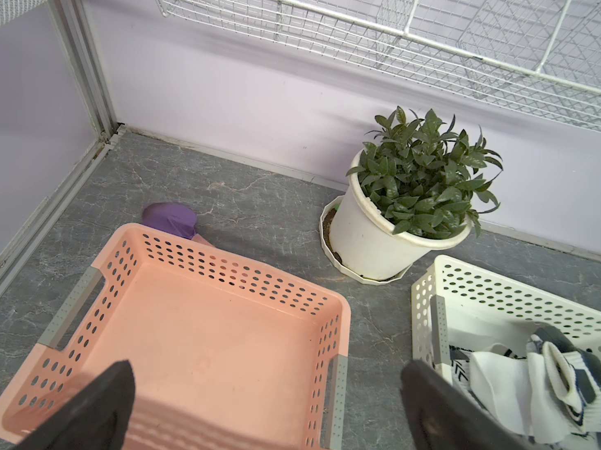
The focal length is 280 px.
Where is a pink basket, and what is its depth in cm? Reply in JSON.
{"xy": [229, 334], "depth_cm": 36.9}
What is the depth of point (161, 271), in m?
0.40
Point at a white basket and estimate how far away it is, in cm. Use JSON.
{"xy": [494, 309], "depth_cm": 43.6}
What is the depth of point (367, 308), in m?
0.42
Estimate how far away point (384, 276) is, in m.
0.43
